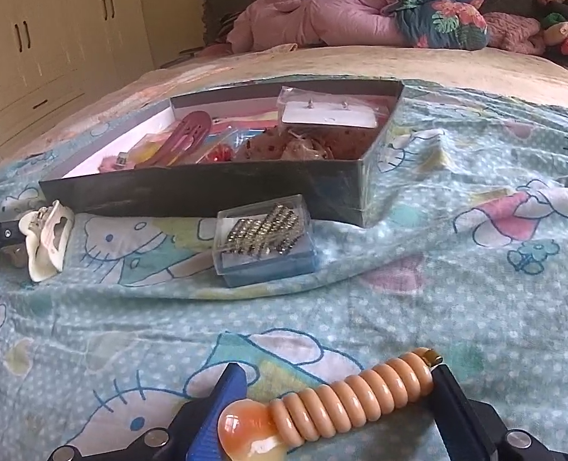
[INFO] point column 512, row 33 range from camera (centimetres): 109
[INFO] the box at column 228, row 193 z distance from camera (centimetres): 19
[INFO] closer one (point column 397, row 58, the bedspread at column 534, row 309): bedspread at column 534, row 309
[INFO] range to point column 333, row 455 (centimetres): 9
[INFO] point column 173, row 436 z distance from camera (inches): 3
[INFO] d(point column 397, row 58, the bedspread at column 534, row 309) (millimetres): 816
